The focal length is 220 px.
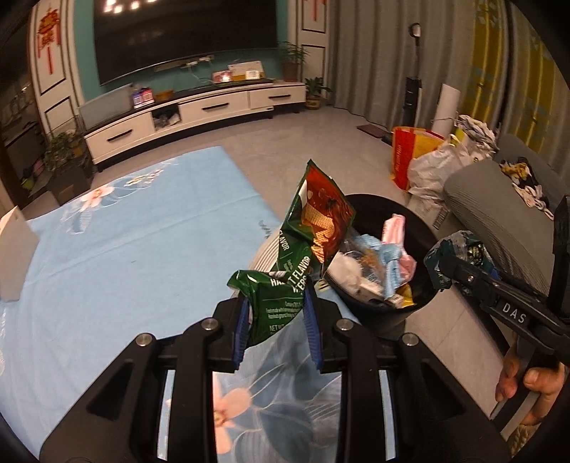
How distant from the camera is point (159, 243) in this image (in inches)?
11.85

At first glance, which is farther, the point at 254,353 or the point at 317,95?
the point at 317,95

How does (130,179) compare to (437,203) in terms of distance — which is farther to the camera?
(437,203)

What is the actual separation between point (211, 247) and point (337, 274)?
0.175 m

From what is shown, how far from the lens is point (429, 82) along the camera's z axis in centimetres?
115.6

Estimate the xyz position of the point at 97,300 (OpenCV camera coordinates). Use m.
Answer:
(-0.259, 0.103, 0.225)

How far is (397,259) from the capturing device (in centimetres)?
26.7

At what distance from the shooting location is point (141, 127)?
4.455 ft

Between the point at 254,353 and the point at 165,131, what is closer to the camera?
the point at 254,353

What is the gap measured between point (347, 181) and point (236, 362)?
1.205 m

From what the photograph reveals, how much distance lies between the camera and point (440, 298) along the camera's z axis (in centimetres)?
63.1

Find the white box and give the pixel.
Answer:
(12, 256)

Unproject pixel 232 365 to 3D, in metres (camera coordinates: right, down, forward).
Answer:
(-0.014, 0.045, 0.061)

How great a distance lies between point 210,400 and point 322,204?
0.132 metres

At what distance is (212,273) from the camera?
0.268m

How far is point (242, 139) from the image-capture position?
1.572 metres

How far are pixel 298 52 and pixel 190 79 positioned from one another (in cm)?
111.9

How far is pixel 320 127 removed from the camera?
5.765ft
